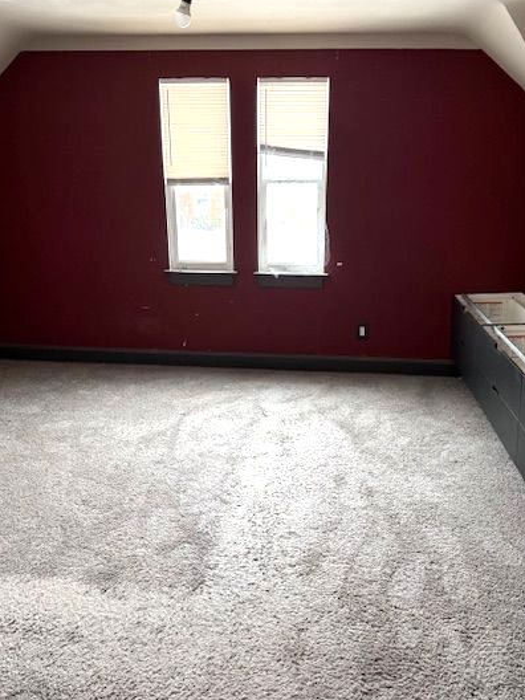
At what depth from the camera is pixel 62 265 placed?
489 centimetres

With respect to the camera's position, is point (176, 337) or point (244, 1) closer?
point (244, 1)

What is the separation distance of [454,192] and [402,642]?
3245 millimetres

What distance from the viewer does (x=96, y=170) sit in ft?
15.2

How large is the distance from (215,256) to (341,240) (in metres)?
1.01

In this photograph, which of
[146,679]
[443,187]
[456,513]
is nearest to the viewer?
[146,679]

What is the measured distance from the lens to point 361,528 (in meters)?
2.81

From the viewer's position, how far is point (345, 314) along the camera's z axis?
15.5 ft

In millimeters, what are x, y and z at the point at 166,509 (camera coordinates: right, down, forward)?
(-473, 785, 2992)

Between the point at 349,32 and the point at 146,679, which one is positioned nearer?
the point at 146,679

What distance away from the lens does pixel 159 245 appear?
4.74 m

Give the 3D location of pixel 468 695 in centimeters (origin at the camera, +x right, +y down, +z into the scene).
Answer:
(66, 110, 194)

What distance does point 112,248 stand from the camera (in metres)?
4.80

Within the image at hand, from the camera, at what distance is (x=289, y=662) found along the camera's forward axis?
208 cm

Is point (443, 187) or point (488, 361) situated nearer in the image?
point (488, 361)

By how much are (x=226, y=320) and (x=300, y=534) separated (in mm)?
2411

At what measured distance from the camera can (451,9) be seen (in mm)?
3366

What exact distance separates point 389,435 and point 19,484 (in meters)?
2.15

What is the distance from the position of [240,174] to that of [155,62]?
3.32ft

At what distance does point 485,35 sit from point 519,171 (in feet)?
3.26

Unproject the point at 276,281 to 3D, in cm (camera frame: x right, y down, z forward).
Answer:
(11, -54, 470)

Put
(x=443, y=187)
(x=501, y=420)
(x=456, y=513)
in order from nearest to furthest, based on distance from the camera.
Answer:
(x=456, y=513)
(x=501, y=420)
(x=443, y=187)

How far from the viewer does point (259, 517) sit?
2.91 meters
